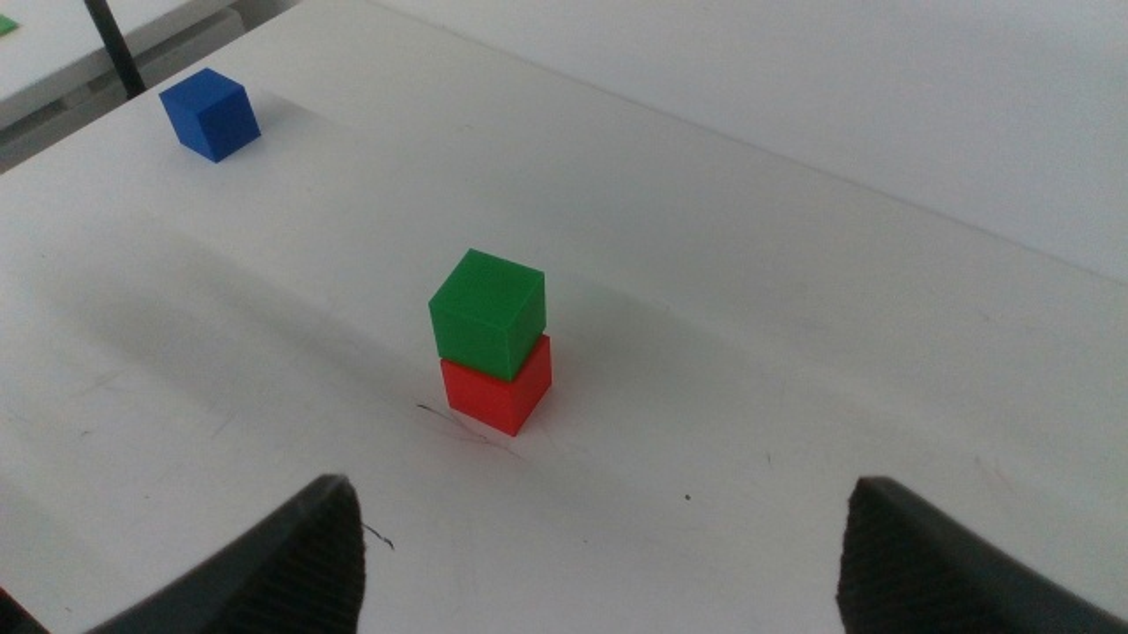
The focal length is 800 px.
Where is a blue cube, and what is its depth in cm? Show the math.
Pixel: (205, 103)
Edges: (176, 134), (246, 96)
Span in the image = sqrt((246 - 176)^2 + (134 - 96)^2) = 80 px
Physical span: about 6.9 cm
Distance = focal length * physical span / span in the image = 800 * 6.9 / 80 = 69.0 cm
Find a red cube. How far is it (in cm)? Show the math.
Pixel: (490, 398)
Edges: (449, 404), (550, 380)
Span in the image = sqrt((550 - 449)^2 + (404 - 380)^2) = 104 px
Physical span: about 6.8 cm
Distance = focal length * physical span / span in the image = 800 * 6.8 / 104 = 52.3 cm
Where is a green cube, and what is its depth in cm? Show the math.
Pixel: (487, 302)
Edges: (468, 365), (506, 261)
Span in the image = sqrt((506 - 468)^2 + (365 - 261)^2) = 111 px
Physical span: about 6.7 cm
Distance = focal length * physical span / span in the image = 800 * 6.7 / 111 = 48.3 cm
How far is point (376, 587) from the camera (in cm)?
45.0
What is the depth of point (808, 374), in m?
0.550
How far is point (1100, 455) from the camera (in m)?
0.510
